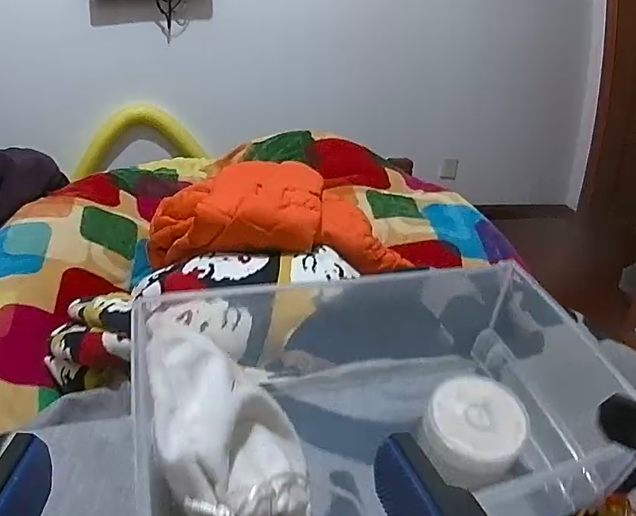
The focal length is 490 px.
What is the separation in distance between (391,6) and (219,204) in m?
1.578

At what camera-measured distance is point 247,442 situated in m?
0.205

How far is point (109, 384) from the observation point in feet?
1.396

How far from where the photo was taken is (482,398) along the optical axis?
26.8cm

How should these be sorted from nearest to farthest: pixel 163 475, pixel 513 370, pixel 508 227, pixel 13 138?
pixel 163 475 → pixel 513 370 → pixel 13 138 → pixel 508 227

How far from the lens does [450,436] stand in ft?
0.798

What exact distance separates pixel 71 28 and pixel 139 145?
1.642 feet

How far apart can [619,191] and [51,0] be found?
2.494 metres

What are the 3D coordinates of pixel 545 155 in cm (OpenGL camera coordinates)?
(118.2, 53.6, -227.7)

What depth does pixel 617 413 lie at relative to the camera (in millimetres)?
152

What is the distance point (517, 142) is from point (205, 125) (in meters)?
1.456

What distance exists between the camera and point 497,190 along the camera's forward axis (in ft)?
7.508

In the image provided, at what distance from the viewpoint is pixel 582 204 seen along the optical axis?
2326 millimetres

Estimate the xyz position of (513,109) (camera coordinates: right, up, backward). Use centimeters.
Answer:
(93.5, 69.5, -208.4)

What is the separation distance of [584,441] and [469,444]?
0.081 meters

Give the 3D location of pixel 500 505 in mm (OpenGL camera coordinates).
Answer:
(78, -94, -168)

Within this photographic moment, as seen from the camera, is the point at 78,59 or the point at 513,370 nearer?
the point at 513,370

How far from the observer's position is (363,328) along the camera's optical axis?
307mm

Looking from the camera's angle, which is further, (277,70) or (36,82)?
(277,70)

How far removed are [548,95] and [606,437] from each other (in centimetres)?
236.4

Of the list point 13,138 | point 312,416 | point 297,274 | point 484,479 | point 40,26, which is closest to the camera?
point 484,479

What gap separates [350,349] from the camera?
1.025 feet
